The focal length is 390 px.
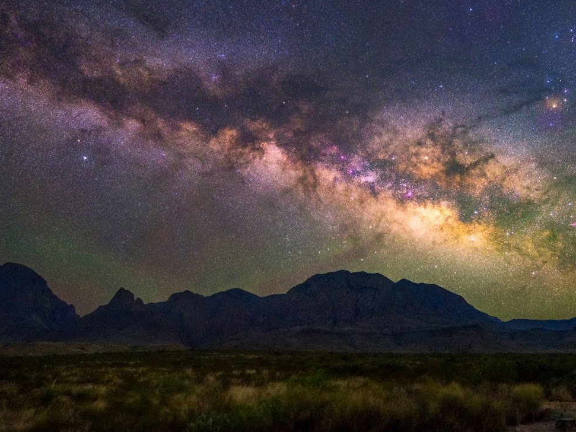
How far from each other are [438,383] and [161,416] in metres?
11.7

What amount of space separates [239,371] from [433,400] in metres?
23.6

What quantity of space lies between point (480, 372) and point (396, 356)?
148ft

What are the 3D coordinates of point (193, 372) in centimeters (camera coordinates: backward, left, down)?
(-3203, 704, 1252)

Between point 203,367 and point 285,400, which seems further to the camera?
point 203,367

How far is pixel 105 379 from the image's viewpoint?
1062 inches

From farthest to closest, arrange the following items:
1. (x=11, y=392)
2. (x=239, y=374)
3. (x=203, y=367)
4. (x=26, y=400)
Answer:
(x=203, y=367)
(x=239, y=374)
(x=11, y=392)
(x=26, y=400)

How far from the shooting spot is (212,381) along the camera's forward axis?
23896 millimetres

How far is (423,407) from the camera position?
1058 centimetres

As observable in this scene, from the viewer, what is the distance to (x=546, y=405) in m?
14.6

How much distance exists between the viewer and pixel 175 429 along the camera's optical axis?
29.8 feet

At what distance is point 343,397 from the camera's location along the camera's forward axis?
11.2m

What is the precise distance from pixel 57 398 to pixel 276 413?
9.57 metres

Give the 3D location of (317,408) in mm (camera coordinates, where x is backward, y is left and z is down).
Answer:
(-10032, -857, 5024)

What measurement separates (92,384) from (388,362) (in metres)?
23.2

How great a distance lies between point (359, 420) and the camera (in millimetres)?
9795

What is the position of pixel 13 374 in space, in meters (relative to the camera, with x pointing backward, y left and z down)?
(-28.89, 17.84, 10.78)

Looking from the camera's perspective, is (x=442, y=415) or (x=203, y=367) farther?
(x=203, y=367)

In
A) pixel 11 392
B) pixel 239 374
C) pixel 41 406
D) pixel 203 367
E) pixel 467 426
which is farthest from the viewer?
pixel 203 367

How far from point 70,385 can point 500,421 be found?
21744 millimetres

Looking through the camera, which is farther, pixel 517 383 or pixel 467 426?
pixel 517 383

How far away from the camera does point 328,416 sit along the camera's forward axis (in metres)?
9.66

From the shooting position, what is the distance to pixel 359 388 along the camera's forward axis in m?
14.6
